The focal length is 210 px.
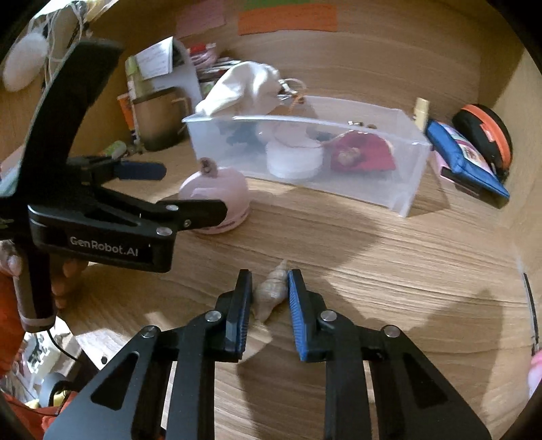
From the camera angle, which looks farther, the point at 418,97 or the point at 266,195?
the point at 418,97

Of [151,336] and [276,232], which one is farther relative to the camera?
[276,232]

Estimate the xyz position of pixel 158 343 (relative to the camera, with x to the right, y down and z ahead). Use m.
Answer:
(-0.041, 0.044, 0.061)

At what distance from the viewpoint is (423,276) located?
12.4cm

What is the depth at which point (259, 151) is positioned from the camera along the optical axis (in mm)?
205

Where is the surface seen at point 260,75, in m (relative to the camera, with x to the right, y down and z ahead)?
(-0.008, -0.162, 0.186)

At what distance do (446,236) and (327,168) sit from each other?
0.463ft

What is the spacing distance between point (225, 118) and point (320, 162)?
10.5cm

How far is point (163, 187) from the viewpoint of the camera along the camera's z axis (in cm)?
24.0

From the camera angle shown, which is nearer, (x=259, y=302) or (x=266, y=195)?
(x=259, y=302)

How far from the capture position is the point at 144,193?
0.233 meters

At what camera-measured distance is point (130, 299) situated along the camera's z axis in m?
0.124

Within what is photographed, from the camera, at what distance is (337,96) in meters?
0.348

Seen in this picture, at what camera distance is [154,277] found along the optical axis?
14.0 cm

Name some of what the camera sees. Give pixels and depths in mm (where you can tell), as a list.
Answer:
- orange zip band (494, 130)
- blue zippered pouch (467, 159)
- small cream spiral seashell (269, 294): 117 mm

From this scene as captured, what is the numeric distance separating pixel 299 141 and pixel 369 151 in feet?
0.209

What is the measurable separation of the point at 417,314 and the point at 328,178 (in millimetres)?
144

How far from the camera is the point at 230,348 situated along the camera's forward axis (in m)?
0.065
